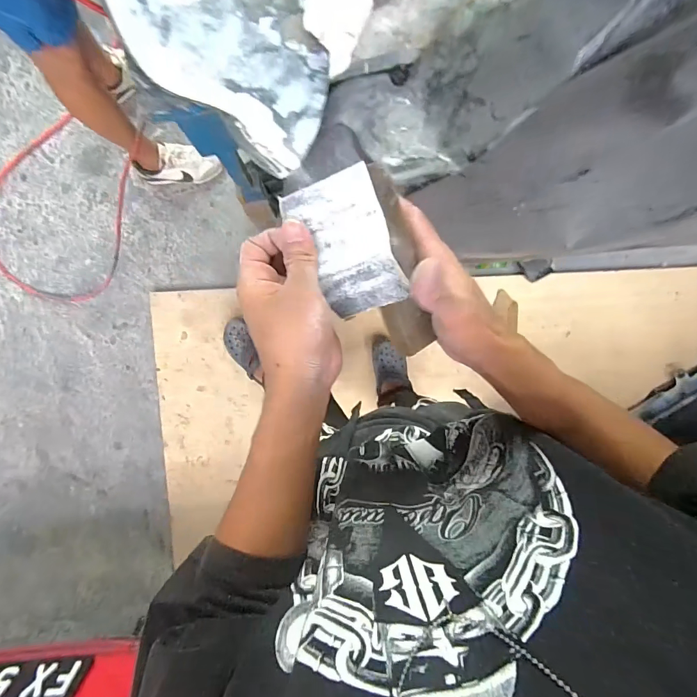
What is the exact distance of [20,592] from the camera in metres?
1.340

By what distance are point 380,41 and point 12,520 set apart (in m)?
1.769

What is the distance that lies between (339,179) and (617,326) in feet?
4.717

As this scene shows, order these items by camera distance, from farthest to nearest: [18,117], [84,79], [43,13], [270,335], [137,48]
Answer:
1. [18,117]
2. [84,79]
3. [43,13]
4. [137,48]
5. [270,335]

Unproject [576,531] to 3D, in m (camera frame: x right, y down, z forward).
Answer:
(0.148, 0.119, 0.257)

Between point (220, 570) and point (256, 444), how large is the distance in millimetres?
116

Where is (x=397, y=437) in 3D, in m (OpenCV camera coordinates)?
(0.063, 0.116, 0.507)

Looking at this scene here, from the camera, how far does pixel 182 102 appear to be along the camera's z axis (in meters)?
0.607

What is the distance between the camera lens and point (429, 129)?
2.042ft

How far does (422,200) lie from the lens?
77.4 centimetres

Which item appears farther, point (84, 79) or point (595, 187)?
point (84, 79)

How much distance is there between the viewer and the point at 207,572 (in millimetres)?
314

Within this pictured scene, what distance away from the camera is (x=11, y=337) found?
1.281 metres

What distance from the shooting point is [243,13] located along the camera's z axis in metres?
0.596

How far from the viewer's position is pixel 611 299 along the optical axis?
4.482 ft

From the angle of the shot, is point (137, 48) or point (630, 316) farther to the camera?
point (630, 316)

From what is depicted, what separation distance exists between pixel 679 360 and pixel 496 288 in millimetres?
675

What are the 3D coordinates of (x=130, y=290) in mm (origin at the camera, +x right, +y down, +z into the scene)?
(-741, -193, 1301)

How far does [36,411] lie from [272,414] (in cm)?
146.2

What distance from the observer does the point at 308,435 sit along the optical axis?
30.5 cm

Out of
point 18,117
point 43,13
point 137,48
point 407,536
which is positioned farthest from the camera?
point 18,117

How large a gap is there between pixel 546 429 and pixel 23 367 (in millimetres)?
1595

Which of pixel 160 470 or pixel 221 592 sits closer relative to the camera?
pixel 221 592
